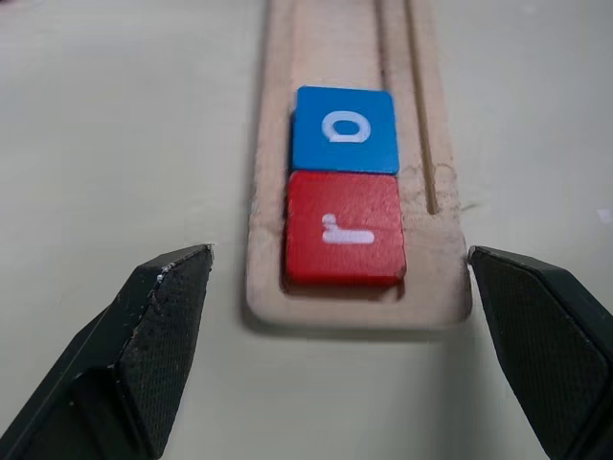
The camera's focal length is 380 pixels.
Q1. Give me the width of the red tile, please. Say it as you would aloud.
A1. Twenty-nine millimetres

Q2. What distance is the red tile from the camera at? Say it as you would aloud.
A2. Ninety-four millimetres

